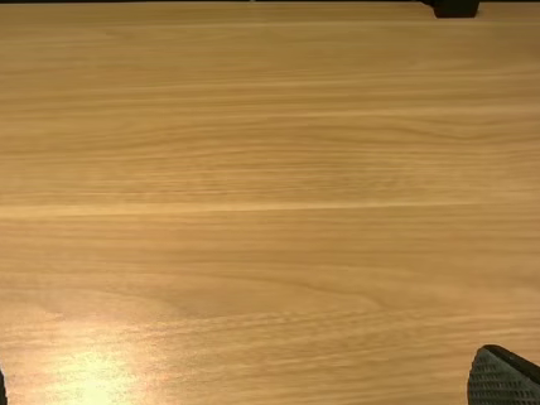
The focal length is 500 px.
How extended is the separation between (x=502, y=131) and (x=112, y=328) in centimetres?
32.4

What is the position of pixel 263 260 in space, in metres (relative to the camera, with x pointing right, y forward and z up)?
(-0.004, 0.280, -0.033)

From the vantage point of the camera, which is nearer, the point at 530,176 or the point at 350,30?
the point at 530,176

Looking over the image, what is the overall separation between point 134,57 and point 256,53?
11.6cm

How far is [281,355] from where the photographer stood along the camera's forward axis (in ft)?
0.775

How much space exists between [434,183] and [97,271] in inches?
8.86

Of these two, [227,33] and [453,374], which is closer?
[453,374]

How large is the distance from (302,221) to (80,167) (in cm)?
15.6

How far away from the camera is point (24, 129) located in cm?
36.1

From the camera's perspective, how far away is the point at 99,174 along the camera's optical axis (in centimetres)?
32.7

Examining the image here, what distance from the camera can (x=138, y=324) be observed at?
0.242 m

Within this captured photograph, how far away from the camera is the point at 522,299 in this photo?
0.272m

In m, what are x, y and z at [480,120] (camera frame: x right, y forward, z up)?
(0.167, 0.408, 0.065)

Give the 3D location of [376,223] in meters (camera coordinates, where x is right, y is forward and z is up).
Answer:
(0.065, 0.309, -0.013)

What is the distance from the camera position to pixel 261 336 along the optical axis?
243 mm

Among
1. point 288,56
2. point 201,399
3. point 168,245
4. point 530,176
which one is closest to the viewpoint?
point 201,399

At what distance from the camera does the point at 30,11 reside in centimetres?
52.7

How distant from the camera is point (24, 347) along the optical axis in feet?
0.745

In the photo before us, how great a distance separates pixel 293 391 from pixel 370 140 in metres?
0.213

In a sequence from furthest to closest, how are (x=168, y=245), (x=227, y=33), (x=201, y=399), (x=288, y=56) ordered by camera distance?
(x=227, y=33), (x=288, y=56), (x=168, y=245), (x=201, y=399)

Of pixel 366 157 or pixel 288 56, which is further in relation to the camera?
pixel 288 56

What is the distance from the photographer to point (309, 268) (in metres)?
0.279

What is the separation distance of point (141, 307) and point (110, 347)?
27 millimetres
